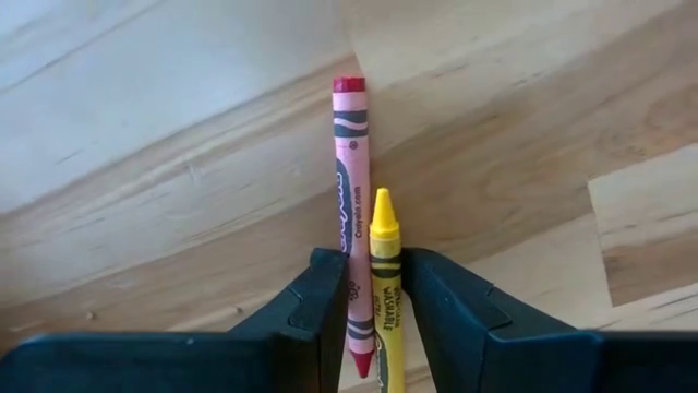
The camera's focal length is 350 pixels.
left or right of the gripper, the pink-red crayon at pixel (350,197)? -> Left, as far as I can tell.
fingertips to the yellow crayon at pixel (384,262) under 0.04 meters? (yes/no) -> yes
